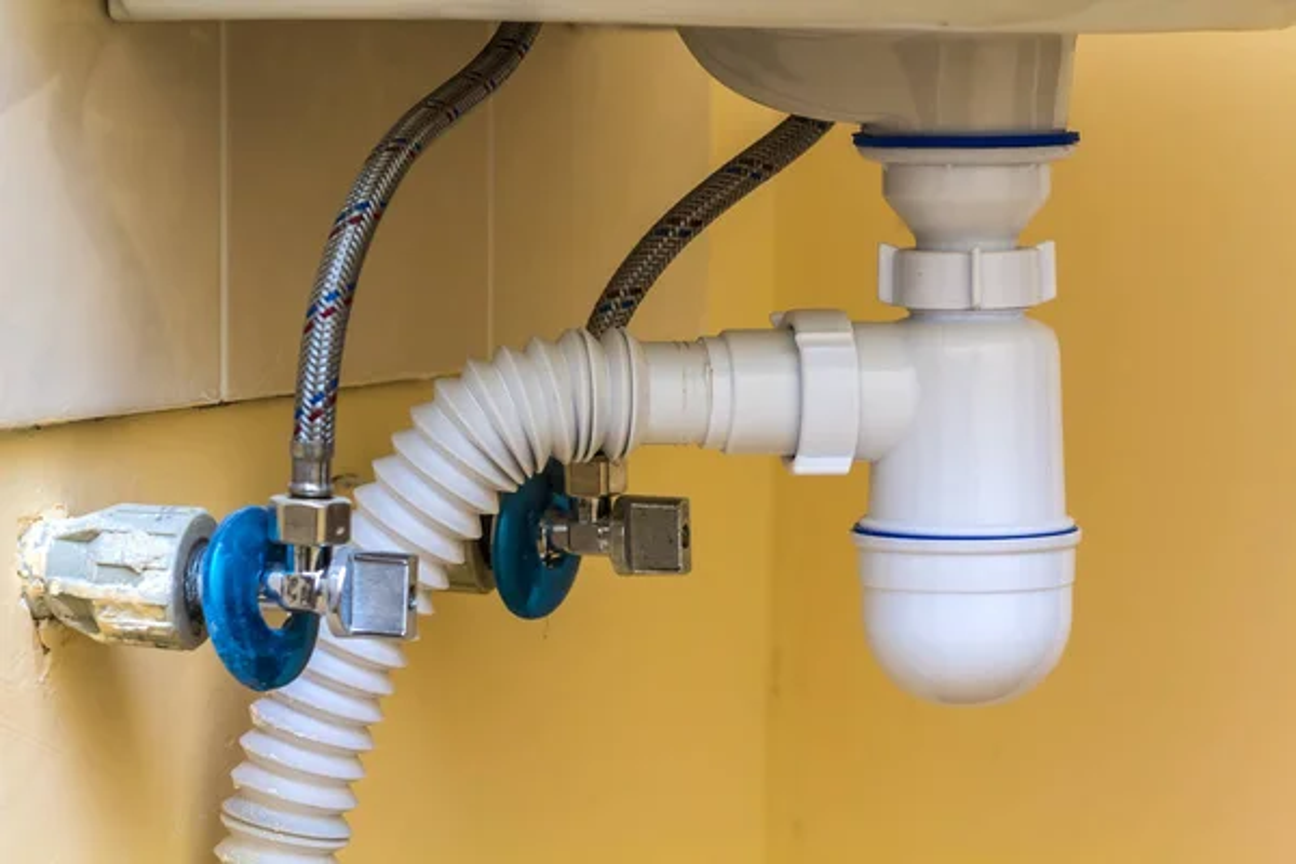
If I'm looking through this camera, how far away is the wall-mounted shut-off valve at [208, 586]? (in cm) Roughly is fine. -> Roughly 77cm.
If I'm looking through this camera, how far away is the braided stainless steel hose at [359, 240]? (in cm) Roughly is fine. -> Roughly 80cm.
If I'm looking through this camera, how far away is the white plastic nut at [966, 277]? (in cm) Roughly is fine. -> Roughly 87cm.
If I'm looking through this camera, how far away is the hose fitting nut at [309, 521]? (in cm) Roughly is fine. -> Roughly 78cm.
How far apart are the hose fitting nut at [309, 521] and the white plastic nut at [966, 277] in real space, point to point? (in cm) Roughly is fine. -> I get 24cm.
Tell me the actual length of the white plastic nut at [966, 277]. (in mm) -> Maybe 60mm.
